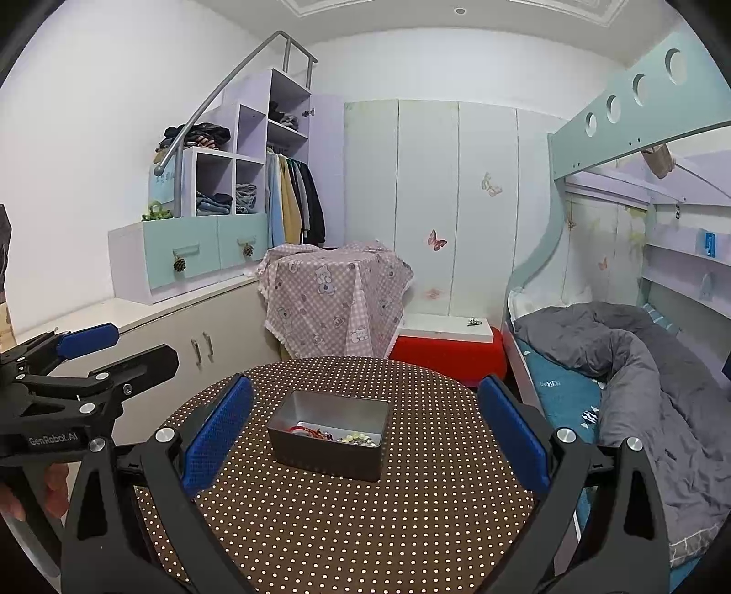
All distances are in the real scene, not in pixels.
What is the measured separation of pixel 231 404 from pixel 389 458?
0.317 m

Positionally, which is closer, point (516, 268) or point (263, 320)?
point (263, 320)

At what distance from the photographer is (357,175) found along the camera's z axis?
1.756m

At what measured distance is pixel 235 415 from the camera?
0.311 feet

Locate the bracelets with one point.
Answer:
(349,438)

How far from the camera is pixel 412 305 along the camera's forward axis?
6.203 ft

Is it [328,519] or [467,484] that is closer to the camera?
[328,519]

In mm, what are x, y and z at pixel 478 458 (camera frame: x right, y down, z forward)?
(158, 224, 324)

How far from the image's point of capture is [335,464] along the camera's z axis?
0.301 meters

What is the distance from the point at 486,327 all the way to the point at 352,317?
0.904m

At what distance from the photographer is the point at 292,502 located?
262 mm

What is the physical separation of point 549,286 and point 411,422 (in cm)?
164.0

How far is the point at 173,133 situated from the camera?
89.1 cm

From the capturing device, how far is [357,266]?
1160 millimetres

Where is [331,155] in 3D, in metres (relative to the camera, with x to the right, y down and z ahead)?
(-0.222, -0.937, 1.686)

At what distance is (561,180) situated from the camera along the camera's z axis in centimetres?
134.7

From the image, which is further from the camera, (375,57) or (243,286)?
(375,57)

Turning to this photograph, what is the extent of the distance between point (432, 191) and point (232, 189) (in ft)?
3.863
